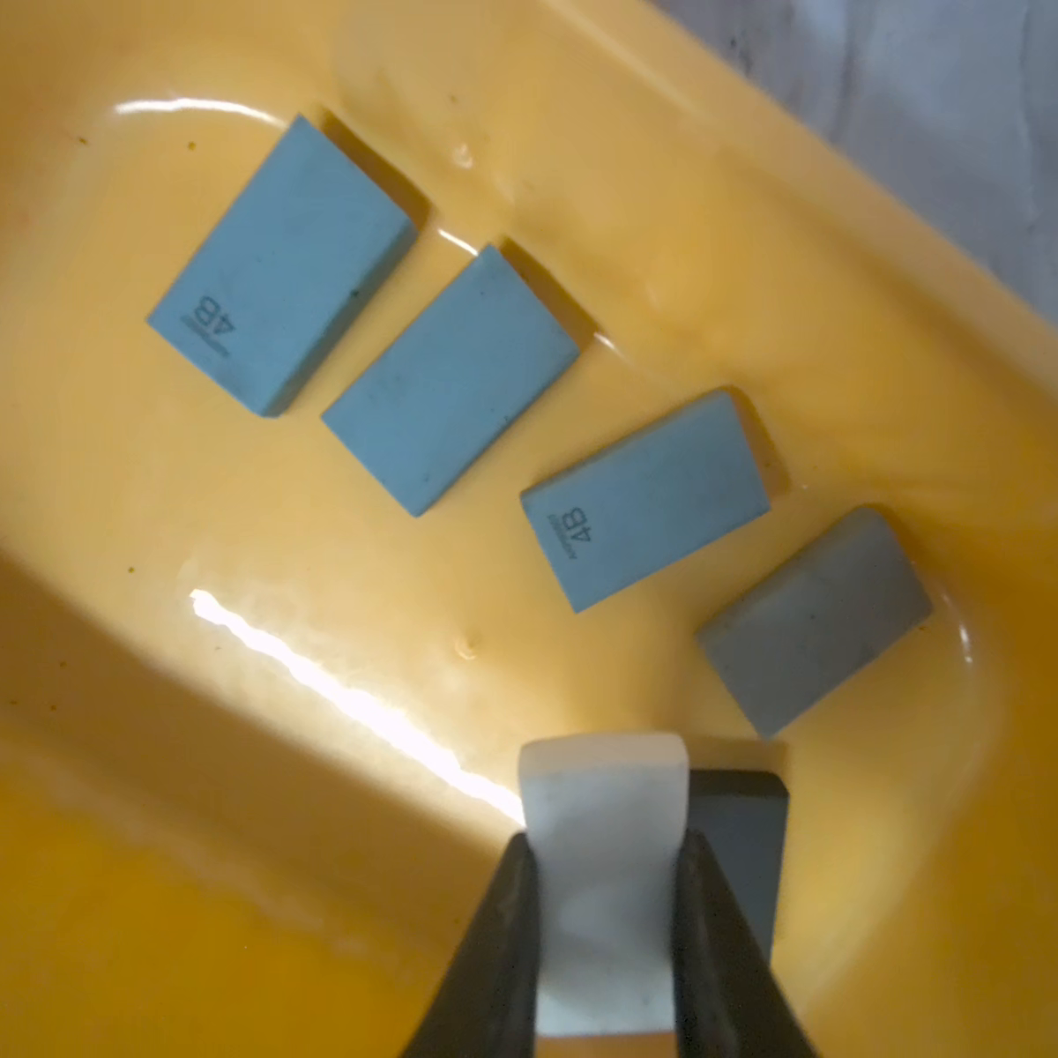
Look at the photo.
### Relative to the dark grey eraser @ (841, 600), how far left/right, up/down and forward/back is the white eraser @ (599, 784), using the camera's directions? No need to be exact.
left by 2 inches, down by 1 inch, back by 1 inch

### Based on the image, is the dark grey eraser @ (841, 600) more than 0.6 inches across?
yes

